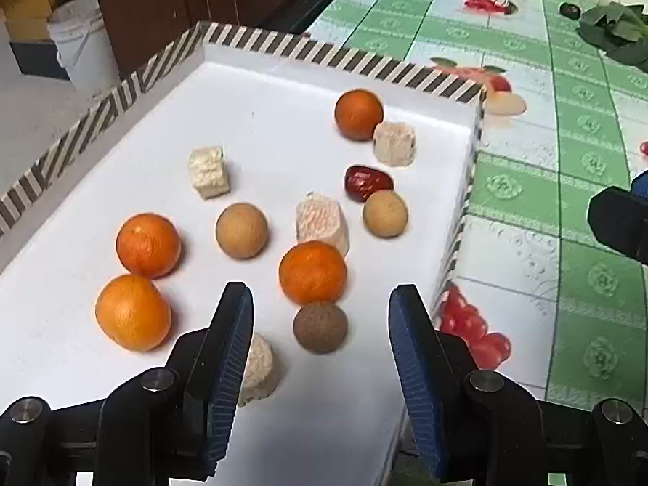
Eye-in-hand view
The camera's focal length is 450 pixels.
breadth of the brown ball near [319, 329] (mm):
23
the red date near [366, 182] camera depth (mm):
242
